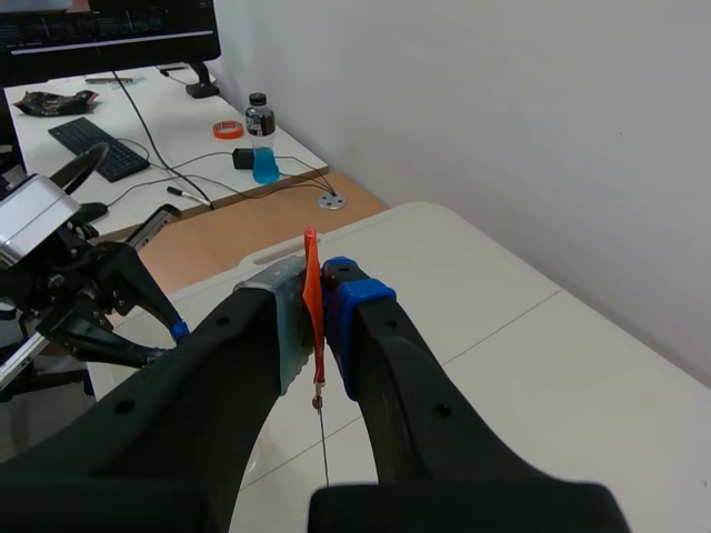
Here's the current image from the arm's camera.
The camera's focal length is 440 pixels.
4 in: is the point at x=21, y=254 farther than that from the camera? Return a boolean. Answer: true
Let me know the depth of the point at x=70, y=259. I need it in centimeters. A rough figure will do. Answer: 26 cm
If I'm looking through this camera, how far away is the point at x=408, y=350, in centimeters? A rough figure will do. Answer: 8 cm
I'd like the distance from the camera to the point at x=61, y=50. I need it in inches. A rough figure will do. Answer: 44 in
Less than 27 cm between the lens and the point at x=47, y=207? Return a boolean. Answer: true
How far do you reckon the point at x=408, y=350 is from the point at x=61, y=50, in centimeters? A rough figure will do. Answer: 144 cm
